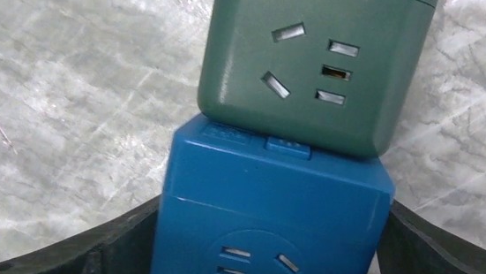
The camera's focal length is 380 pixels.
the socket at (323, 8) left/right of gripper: right
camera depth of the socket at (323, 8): 0.09 m
